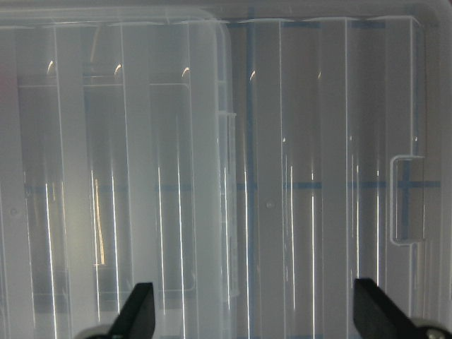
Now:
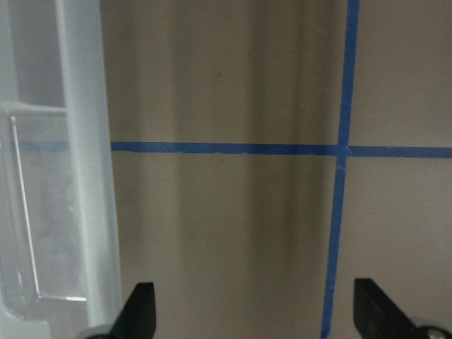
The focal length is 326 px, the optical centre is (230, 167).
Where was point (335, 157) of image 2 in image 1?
[401, 188]
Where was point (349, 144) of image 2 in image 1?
[410, 180]
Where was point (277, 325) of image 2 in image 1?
hidden
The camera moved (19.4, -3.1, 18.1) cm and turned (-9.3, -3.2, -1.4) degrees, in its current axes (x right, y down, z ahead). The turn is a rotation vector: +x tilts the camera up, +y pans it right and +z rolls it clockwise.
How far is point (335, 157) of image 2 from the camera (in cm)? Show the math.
In image 1: (401, 188)
Lens distortion: small
Corrected for the turn = (401, 188) rotated by (9.3, 3.2, 1.4) degrees = (425, 139)
Shift in x = 425 - 335 = 90 px
Pixels from centre = 425 - 230 = 195 px
Depth = (focal length * move right - pixels from centre * move ahead) / shift = (326 * 19.4 - 195 * 18.1) / 90 = (6324.4 - 3529.5) / 90 = 2794.9 / 90 = 31.1 cm
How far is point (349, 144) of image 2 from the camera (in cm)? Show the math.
In image 1: (410, 180)
Lens distortion: small
Corrected for the turn = (410, 180) rotated by (9.3, 3.2, 1.4) degrees = (436, 131)
Shift in x = 436 - 349 = 87 px
Pixels from centre = 436 - 230 = 206 px
Depth = (focal length * move right - pixels from centre * move ahead) / shift = (326 * 19.4 - 206 * 18.1) / 87 = (6324.4 - 3728.6) / 87 = 2595.8 / 87 = 29.8 cm
